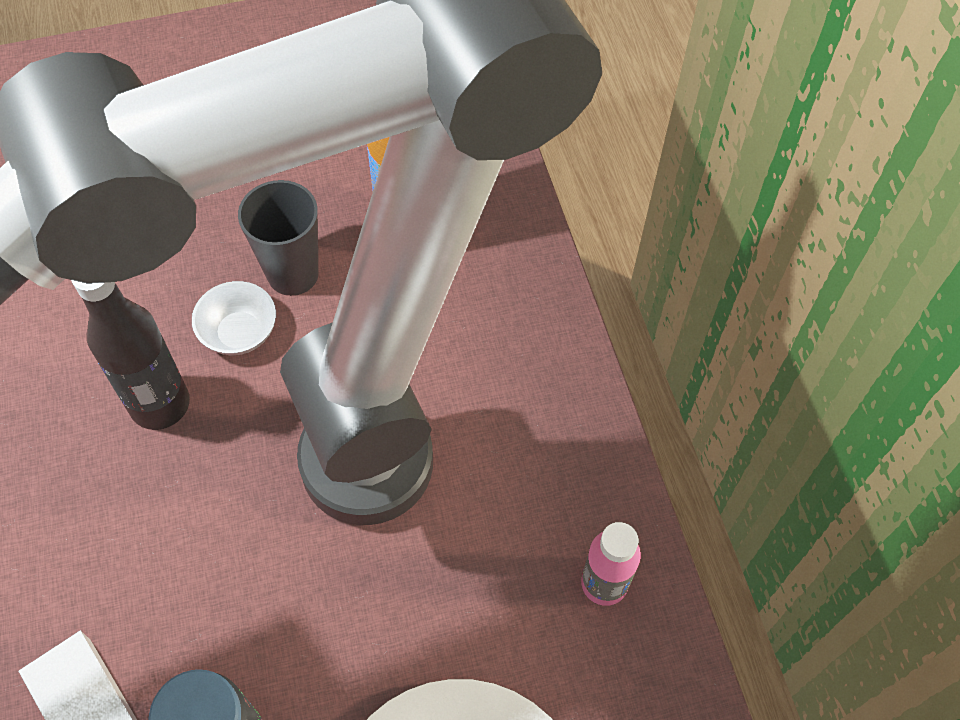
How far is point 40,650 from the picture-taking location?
99.3 cm

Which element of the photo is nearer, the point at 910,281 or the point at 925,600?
the point at 910,281

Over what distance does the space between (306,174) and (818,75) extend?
0.598 meters

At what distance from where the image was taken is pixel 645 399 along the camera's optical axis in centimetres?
213.7

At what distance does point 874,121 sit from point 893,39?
0.322ft

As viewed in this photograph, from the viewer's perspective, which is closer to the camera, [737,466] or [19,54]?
[19,54]

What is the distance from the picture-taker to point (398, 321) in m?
0.813

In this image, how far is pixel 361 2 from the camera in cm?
136.9

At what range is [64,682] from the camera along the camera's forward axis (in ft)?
3.119

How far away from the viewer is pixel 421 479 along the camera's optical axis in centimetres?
103.8

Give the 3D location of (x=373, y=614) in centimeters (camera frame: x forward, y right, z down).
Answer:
(101.1, -9.5, 22.8)

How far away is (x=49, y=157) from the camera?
64.7cm

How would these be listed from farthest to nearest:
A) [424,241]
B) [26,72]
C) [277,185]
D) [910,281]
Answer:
[910,281] > [277,185] > [424,241] > [26,72]

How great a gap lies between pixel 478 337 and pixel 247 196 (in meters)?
0.267

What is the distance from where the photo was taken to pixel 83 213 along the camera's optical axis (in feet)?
2.128

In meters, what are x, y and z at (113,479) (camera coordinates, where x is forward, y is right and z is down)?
(1.070, -0.347, 0.113)

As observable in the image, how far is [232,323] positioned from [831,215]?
2.344ft
